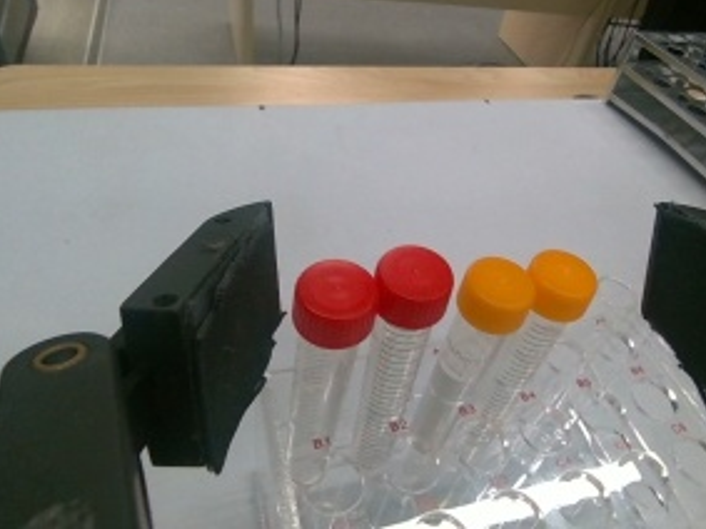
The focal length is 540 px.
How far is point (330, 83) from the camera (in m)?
0.50
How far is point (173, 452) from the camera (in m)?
0.07
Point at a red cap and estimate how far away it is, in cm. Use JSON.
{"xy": [415, 278], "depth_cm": 13.9}
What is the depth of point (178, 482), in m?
0.21
